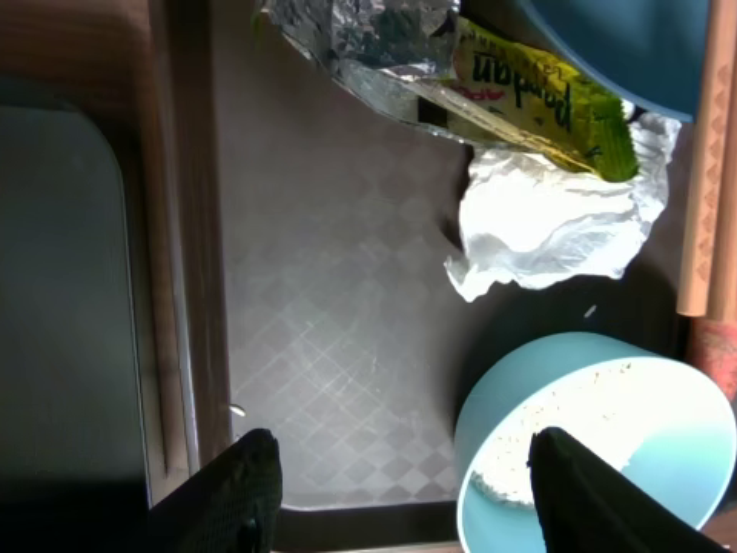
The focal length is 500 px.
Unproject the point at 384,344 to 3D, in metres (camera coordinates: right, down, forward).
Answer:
(0.007, 0.029, 0.210)

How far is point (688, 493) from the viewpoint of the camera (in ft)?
0.693

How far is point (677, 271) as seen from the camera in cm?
21.5

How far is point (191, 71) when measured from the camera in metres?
0.167

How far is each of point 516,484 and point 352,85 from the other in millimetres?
197

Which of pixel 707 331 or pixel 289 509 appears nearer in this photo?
pixel 707 331

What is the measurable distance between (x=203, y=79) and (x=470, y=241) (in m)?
0.106

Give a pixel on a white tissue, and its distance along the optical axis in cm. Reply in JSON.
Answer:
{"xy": [551, 231], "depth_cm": 17.0}

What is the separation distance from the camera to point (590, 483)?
0.067m

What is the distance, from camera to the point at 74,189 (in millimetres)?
176

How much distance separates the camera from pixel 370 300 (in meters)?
0.202

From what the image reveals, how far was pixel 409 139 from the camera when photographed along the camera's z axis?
183mm

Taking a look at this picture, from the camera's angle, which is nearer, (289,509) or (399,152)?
(399,152)

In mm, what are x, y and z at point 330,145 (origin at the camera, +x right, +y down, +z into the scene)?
(-13, -47, 180)

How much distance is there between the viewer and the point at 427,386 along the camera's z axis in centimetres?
22.0

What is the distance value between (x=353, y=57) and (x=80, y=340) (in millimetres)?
145

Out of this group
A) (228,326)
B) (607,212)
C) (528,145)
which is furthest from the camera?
(228,326)

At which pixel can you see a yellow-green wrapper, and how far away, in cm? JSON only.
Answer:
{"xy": [544, 92], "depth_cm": 16.2}
